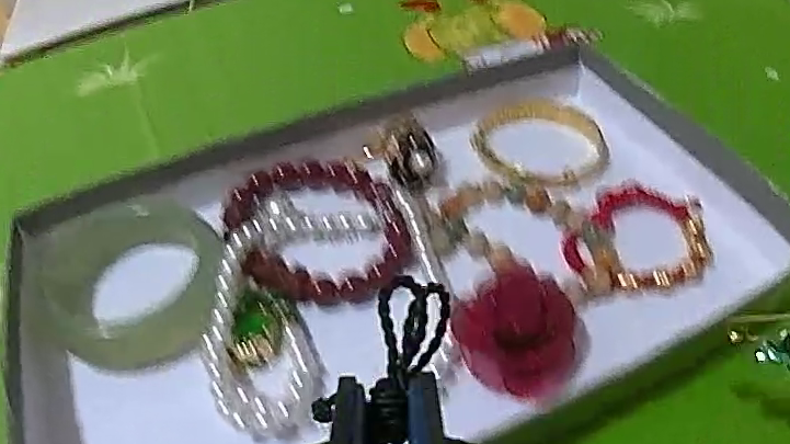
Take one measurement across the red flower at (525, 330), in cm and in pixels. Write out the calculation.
Actual size ≈ 4.2 cm
Endpoints: (473, 374), (567, 296)
Apparent size = √((567 - 473)² + (374 - 296)²) = 122 px
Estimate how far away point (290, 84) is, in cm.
38.3
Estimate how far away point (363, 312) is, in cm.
25.0
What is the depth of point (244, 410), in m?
0.217
